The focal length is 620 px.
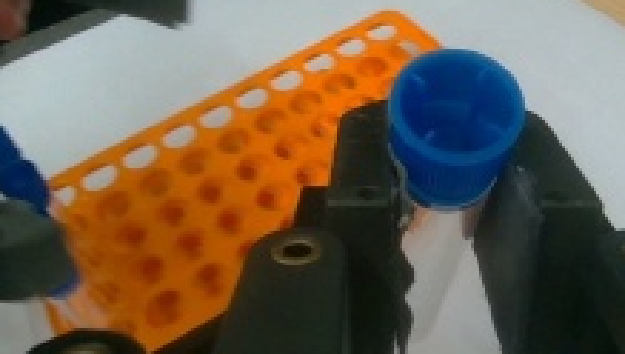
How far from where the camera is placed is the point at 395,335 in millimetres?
84

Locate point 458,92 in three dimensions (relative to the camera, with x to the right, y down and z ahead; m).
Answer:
(0.022, -0.013, 0.091)

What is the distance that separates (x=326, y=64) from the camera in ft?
1.402

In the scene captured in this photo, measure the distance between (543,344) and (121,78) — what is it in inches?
16.48

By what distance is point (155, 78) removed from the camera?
449mm

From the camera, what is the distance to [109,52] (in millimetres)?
474

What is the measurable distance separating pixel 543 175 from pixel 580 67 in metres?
0.353

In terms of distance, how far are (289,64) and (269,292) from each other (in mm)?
309

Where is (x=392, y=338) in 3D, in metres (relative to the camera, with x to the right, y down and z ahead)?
(0.011, 0.021, 0.082)

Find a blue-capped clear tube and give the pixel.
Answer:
[455,129]

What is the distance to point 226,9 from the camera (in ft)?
1.597

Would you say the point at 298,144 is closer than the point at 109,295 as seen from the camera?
No

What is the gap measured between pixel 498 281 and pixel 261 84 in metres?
0.284

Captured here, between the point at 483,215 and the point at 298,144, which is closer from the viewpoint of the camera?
the point at 483,215

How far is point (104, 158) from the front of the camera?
34.2 centimetres

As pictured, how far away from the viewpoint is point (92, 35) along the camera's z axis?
49.0 centimetres

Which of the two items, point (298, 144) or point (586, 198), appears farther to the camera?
point (298, 144)

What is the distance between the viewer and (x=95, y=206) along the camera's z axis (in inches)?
12.71
